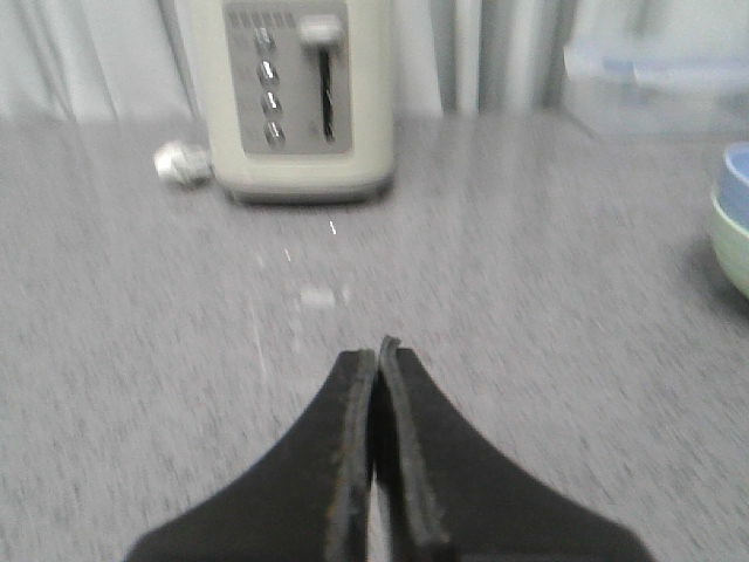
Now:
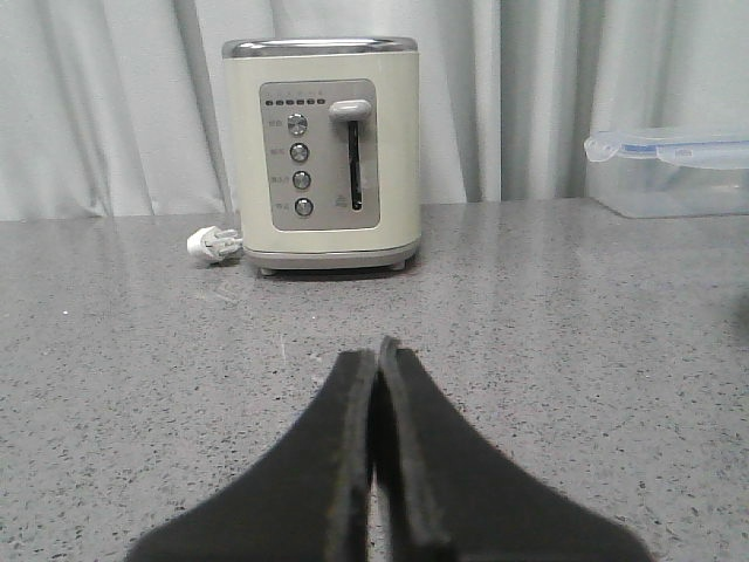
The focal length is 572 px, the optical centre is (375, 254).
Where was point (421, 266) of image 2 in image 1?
[394, 196]
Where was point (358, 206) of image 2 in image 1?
[330, 136]
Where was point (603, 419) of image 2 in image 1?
[555, 374]
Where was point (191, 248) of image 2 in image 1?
[161, 171]
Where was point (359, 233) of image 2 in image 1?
[332, 164]
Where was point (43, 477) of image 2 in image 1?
[38, 430]
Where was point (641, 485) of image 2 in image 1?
[584, 444]
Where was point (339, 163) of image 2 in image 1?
[313, 94]
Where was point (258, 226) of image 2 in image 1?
[227, 152]
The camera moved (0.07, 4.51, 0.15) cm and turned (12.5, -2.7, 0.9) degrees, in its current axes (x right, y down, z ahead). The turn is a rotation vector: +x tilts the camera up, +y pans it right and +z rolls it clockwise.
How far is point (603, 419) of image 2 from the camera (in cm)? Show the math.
In image 1: (555, 374)
Lens distortion: small
Corrected for the turn = (555, 374) rotated by (-12.5, 2.7, -0.9) degrees = (603, 513)
Disparity in y = 513 - 419 = 94 px
Pixels from centre = 513 - 254 = 259 px
Depth = (focal length * move down - pixels from centre * move ahead) / disparity = (572 * 4.51 - 259 * 0.15) / 94 = (2579.72 - 38.85) / 94 = 2540.87 / 94 = 27.0 cm
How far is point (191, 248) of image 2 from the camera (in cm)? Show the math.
In image 1: (161, 171)
Lens distortion: small
Corrected for the turn = (161, 171) rotated by (-12.5, 2.7, -0.9) degrees = (192, 300)
Disparity in y = 300 - 248 = 52 px
Pixels from centre = 300 - 254 = 46 px
Depth = (focal length * move down - pixels from centre * move ahead) / disparity = (572 * 4.51 - 46 * 0.15) / 52 = (2579.72 - 6.9) / 52 = 2572.82 / 52 = 49.5 cm
